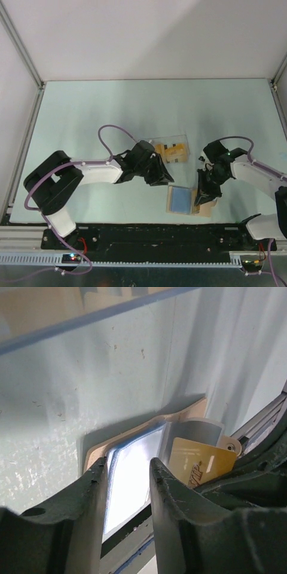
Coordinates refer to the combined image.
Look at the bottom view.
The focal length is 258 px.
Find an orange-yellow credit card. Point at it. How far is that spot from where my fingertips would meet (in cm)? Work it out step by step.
Where the fingertips would meet: pixel (128, 463), depth ≈ 14.9 cm
Orange-yellow credit card: pixel (201, 461), depth ≈ 22.8 cm
Ahead = object depth − fingertip depth = 22.8 − 14.9 = 7.9 cm
Right of the fingertips ≈ 6.4 cm
Down from the fingertips ≈ 0.8 cm
Total distance = √(ahead² + right² + down²) = √(7.9² + 6.4² + 0.8²) = 10.2 cm
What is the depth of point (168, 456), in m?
0.25
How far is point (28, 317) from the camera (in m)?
0.11
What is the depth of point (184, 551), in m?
0.05
